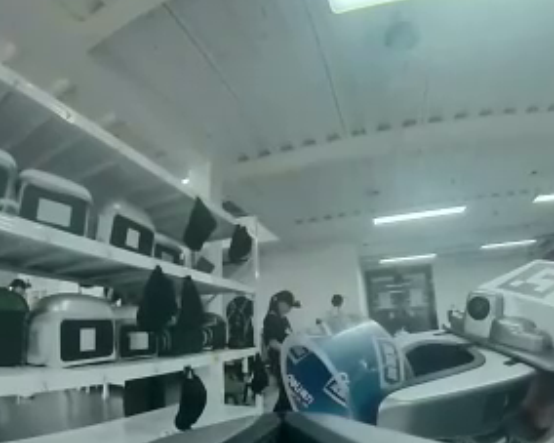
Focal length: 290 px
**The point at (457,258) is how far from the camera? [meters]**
6.132

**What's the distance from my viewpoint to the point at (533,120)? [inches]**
90.5

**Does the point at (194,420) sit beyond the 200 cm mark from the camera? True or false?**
false

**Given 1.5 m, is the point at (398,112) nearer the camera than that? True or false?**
false

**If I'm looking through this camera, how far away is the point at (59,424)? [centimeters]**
212.6

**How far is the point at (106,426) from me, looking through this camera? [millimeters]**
1249

